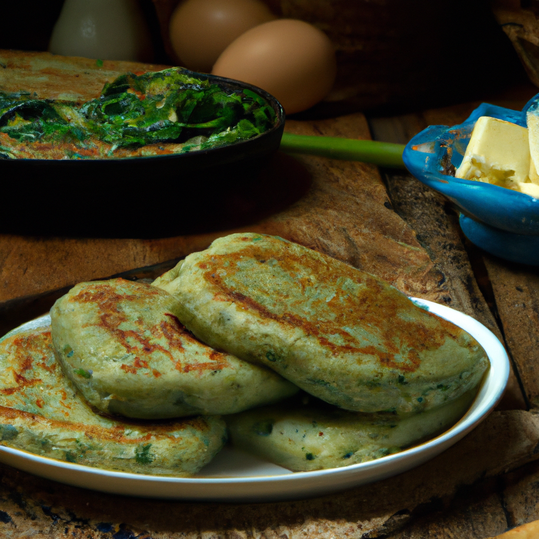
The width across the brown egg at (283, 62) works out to 1.9 in.
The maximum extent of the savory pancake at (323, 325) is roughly 3.8 in.
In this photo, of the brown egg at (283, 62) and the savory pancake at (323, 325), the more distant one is the brown egg.
